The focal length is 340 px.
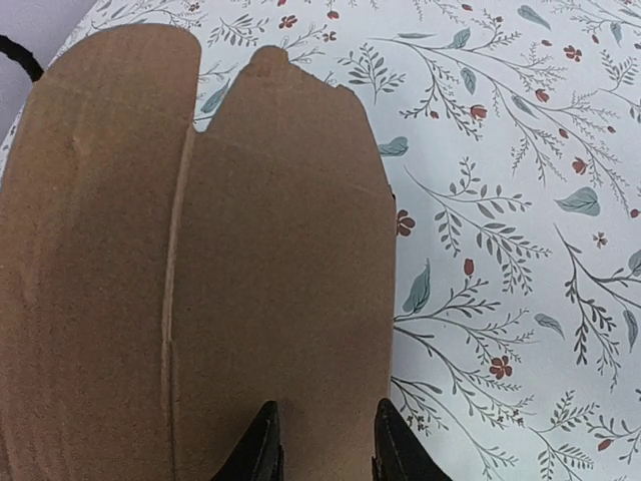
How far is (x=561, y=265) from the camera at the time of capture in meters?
0.17

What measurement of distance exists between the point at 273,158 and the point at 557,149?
19.0 cm

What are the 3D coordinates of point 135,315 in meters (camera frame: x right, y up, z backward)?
(-0.041, -0.017, -0.067)

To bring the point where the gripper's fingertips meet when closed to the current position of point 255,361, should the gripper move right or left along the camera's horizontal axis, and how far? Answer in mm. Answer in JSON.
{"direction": "left", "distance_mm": 19}

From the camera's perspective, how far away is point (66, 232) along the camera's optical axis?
59mm

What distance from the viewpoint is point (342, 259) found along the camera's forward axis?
120mm

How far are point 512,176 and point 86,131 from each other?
0.695 feet

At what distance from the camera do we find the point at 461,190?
193 mm

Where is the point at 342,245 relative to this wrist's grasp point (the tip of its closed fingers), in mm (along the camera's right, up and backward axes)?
(6, 50, -27)

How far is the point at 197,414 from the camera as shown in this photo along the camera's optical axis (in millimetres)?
74

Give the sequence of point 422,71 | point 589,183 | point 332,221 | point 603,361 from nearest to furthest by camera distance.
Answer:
point 332,221, point 603,361, point 589,183, point 422,71

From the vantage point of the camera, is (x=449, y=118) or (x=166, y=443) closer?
(x=166, y=443)

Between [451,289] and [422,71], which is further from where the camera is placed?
[422,71]

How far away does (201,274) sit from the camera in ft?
0.26

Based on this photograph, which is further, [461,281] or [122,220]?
[461,281]

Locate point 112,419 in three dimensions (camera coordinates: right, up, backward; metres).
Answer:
(-0.047, -0.041, -0.059)

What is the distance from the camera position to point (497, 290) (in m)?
0.18

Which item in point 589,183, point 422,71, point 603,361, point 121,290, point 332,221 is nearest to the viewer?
point 121,290

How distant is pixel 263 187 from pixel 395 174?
128 mm

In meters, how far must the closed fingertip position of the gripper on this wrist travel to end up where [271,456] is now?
0.02

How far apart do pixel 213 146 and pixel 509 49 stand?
235mm

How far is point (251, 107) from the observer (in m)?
0.10

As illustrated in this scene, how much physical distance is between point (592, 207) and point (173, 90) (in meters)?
0.23

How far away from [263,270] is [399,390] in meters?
0.13

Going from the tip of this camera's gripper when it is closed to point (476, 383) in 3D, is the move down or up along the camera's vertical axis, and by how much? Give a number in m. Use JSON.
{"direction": "down", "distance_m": 0.031}

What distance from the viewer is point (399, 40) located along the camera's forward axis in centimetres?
22.2

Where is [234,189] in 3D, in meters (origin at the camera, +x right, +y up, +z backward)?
(-0.023, 0.013, -0.088)
